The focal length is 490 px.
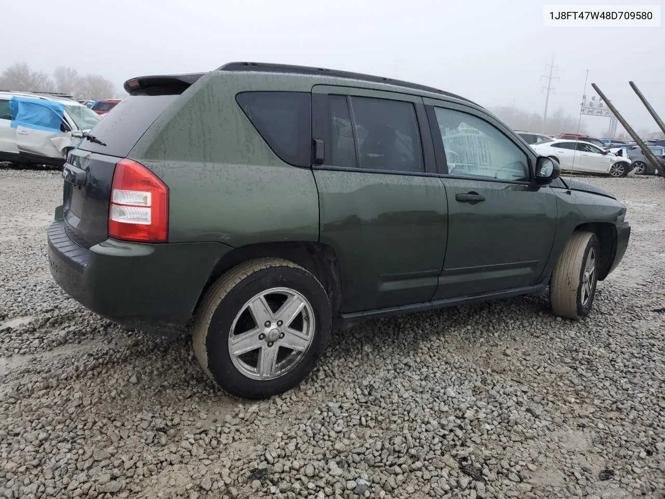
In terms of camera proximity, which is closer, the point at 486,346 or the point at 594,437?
the point at 594,437

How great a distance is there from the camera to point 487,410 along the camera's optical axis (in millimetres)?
2750

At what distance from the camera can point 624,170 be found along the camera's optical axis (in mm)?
20562

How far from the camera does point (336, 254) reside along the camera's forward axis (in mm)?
2791

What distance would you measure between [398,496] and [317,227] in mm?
1343

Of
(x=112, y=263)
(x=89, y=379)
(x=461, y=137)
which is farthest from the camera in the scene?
(x=461, y=137)

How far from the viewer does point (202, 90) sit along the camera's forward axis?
250cm

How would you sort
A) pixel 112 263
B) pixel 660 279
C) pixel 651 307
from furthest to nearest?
pixel 660 279 → pixel 651 307 → pixel 112 263

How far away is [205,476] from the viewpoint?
2160 millimetres

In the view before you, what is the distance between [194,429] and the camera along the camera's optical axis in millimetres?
2479

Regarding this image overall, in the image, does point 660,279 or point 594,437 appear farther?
point 660,279

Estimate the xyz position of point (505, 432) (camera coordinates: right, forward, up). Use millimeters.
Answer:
(903, 2578, -954)

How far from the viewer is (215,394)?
2764 millimetres

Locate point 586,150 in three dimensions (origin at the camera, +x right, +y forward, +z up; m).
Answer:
(10.49, 20.34, 4.08)

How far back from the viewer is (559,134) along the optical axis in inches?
1013

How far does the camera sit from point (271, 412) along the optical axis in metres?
2.65

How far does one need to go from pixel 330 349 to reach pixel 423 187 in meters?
1.27

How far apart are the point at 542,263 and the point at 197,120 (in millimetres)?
2824

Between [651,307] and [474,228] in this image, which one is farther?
[651,307]

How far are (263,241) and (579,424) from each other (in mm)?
1968

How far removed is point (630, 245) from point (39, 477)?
7998 mm

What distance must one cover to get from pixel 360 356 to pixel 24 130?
12.1 m

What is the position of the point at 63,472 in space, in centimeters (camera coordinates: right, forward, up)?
(-116, 212, -96)
